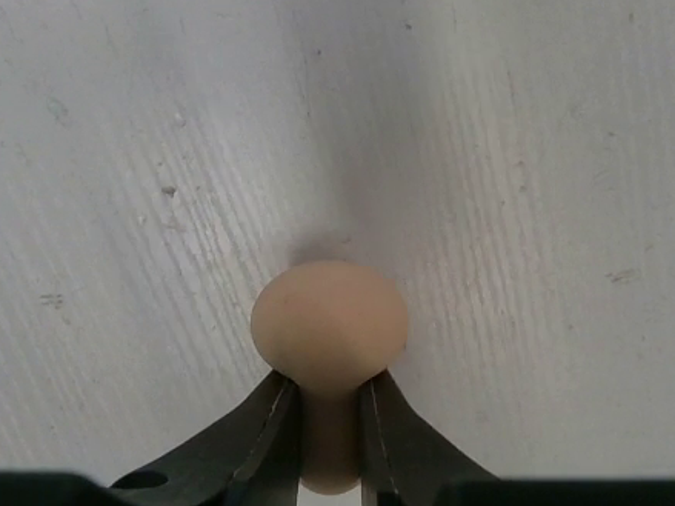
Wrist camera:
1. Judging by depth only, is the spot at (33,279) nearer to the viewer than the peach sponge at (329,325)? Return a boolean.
False
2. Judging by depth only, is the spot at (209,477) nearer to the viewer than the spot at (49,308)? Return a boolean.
True
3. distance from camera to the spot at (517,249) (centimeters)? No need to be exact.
Around 15 cm.
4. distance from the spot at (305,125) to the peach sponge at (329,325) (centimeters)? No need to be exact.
Around 5 cm.
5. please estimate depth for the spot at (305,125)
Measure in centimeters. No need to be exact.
Around 15 cm.
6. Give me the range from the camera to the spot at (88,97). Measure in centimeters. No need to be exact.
Around 15 cm.
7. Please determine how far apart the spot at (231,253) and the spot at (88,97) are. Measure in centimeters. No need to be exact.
Around 5 cm.
